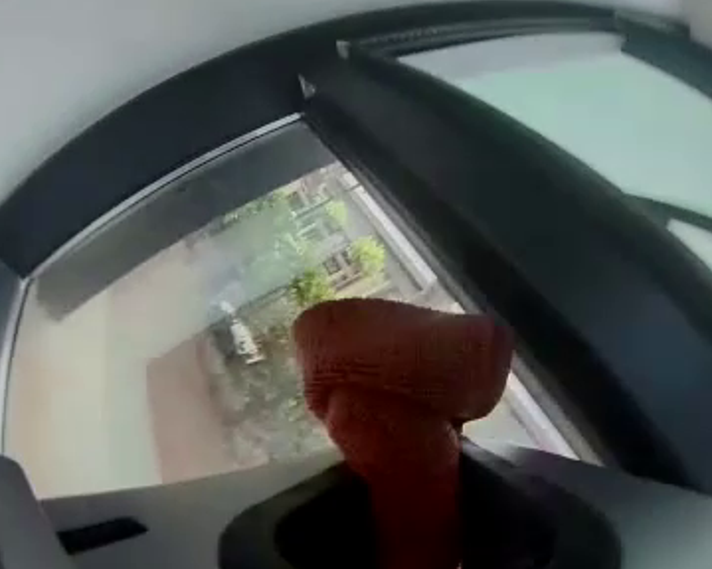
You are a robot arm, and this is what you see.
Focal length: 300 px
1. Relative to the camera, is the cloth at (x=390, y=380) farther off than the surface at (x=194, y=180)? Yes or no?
no
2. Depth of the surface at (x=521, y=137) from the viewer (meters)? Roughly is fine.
About 0.19 meters from the camera.
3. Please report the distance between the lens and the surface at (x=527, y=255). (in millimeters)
The camera is 150 millimeters from the surface at (x=527, y=255).
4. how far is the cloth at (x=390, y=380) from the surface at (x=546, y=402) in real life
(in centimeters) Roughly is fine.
Approximately 15 centimeters.
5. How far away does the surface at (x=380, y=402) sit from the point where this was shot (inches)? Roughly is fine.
I'd say 3 inches.
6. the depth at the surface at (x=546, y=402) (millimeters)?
Somewhere near 164 millimeters.
